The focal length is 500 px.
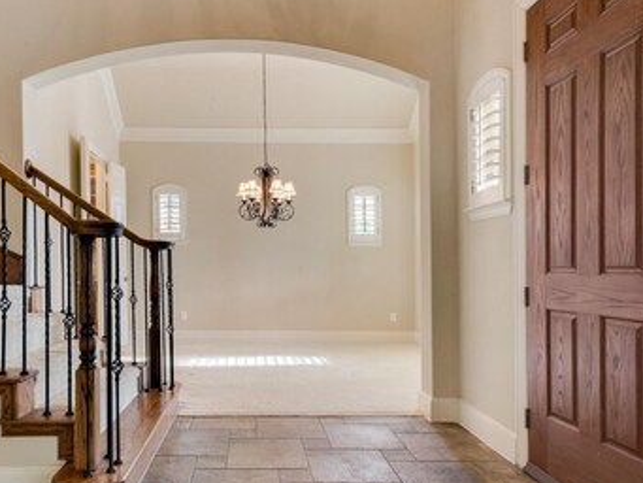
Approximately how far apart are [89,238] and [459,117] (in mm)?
2685

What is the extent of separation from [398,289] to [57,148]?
5.44 metres

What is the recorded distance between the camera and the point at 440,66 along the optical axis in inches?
147

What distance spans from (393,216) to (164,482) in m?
6.39

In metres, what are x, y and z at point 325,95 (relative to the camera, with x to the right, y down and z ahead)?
(-0.01, -2.13, 7.66)

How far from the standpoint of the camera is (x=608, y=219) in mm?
2235

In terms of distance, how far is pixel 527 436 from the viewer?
107 inches

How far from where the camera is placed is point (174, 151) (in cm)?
778

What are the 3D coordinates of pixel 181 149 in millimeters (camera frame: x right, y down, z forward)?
(-2248, -1432, 7799)

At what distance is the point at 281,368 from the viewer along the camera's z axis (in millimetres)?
5438

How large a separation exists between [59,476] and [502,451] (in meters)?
2.33

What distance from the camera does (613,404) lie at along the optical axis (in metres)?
2.17

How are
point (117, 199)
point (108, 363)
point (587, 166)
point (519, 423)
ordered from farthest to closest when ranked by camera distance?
point (117, 199) > point (519, 423) > point (587, 166) > point (108, 363)

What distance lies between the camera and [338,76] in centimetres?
744

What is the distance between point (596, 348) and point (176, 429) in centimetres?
241

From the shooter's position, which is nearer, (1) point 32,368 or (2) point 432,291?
(1) point 32,368

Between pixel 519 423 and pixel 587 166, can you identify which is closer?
pixel 587 166

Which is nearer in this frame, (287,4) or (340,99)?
(287,4)

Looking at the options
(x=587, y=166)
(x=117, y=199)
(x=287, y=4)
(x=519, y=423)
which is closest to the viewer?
(x=587, y=166)

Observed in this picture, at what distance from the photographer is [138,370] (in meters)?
3.30

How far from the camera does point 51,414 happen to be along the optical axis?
2132 mm

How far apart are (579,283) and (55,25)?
348 centimetres

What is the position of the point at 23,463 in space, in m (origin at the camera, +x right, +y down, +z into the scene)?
(-1.36, 1.01, 2.04)
